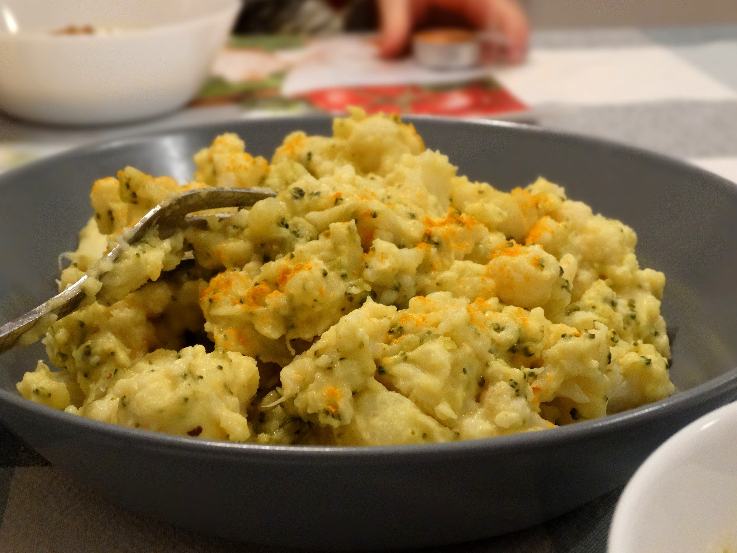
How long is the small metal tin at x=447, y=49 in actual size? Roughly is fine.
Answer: roughly 4 cm
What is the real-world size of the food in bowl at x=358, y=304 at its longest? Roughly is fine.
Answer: roughly 17 cm
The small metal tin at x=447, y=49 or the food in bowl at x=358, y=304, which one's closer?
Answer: the food in bowl
